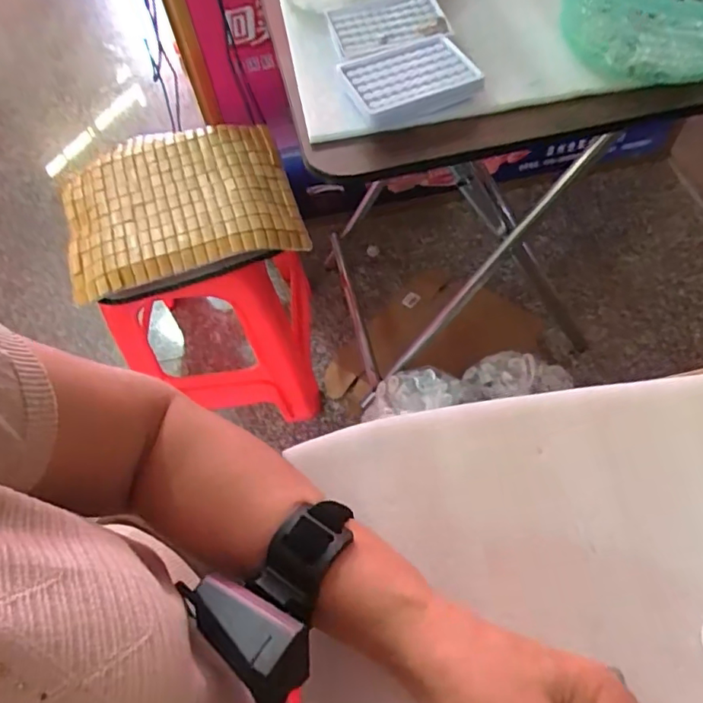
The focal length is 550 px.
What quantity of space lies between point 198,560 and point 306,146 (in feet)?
1.44

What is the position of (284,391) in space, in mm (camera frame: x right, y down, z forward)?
(-135, 80, 1105)

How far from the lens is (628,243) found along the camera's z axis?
4.662 feet

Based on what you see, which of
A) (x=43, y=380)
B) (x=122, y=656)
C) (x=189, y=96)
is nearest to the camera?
(x=122, y=656)

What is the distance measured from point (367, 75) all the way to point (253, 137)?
1.414 ft

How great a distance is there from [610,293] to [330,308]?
0.69 m

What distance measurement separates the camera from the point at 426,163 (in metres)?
0.57

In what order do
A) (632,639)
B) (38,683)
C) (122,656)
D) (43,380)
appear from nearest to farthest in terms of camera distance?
(38,683) → (122,656) → (43,380) → (632,639)

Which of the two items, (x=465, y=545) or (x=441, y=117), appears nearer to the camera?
(x=465, y=545)

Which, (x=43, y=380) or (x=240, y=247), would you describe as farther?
(x=240, y=247)

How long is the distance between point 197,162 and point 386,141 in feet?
1.58

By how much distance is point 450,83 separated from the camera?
0.58m

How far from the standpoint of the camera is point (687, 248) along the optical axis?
137.5cm

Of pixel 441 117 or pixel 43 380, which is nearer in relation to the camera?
pixel 43 380

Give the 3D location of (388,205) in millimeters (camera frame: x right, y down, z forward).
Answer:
(100, -395, 1499)

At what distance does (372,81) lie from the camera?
594 millimetres

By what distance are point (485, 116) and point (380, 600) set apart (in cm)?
51.1

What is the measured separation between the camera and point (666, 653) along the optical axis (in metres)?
0.30

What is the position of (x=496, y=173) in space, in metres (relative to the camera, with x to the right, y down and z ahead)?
(0.377, -0.462, 1.437)

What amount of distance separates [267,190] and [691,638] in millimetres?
817

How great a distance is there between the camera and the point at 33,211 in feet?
5.26

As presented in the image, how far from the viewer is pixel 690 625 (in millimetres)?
306

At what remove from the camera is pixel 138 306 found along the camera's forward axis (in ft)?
2.86
